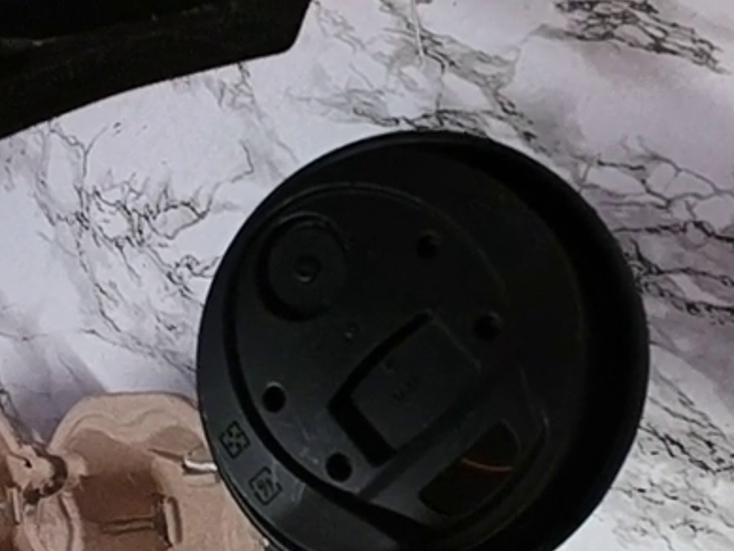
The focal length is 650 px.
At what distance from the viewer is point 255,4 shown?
0.340 feet

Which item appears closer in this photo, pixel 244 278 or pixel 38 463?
pixel 244 278

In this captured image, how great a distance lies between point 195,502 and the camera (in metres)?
0.251

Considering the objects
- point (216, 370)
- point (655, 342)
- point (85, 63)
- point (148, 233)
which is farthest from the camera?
point (148, 233)

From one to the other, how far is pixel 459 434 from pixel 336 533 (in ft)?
0.087

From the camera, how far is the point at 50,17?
4.56 inches

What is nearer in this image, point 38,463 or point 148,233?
point 38,463

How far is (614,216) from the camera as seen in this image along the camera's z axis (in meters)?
0.213

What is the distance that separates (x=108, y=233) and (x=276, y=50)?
220 mm

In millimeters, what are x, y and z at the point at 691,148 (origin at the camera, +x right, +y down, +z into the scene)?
(113, -45, 206)

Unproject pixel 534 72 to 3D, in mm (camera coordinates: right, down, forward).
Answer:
(63, -77, 234)

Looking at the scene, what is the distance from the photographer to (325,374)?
0.355 ft

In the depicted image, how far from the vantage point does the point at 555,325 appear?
95 mm

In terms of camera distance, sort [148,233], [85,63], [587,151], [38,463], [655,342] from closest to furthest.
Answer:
[85,63] < [655,342] < [587,151] < [38,463] < [148,233]

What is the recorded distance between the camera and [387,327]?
105 mm

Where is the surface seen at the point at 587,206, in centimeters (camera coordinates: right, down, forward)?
(3.6, -1.1, 10.3)

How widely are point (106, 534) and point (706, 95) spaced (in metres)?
0.284

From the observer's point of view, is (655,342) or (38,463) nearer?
(655,342)

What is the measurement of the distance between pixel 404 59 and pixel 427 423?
19.2 centimetres

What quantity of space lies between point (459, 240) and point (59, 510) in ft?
0.688

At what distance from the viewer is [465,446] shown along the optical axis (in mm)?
97

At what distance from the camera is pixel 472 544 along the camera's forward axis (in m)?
0.093

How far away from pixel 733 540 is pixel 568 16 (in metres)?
0.202
